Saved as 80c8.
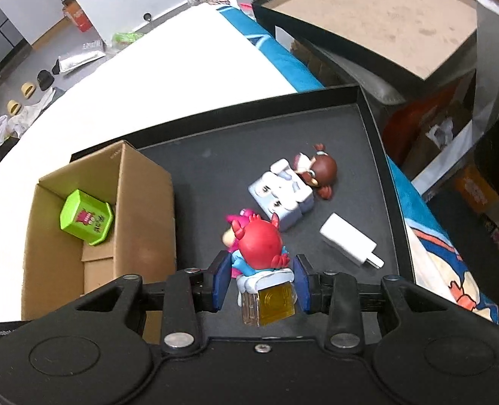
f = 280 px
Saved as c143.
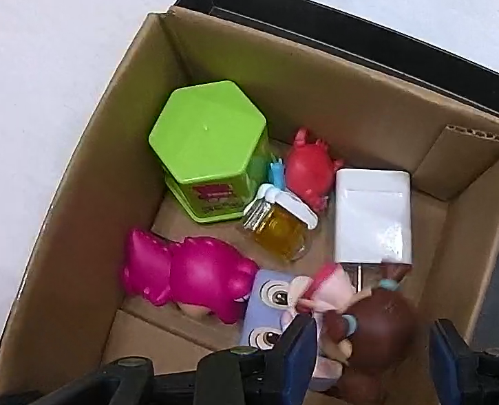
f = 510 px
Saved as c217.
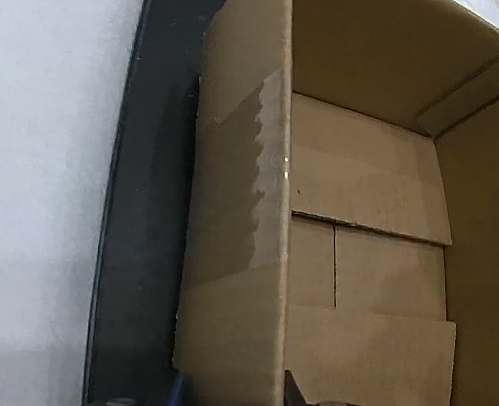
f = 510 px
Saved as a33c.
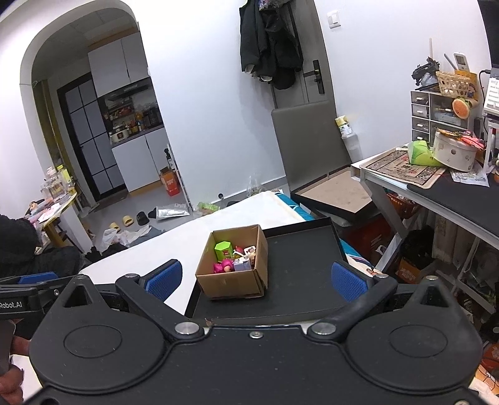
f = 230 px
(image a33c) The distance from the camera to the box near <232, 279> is 530 millimetres.
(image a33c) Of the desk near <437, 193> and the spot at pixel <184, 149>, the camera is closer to the desk near <437, 193>.
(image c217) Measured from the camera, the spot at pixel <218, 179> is 171 millimetres away.
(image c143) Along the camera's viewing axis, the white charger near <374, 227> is 237 millimetres out.
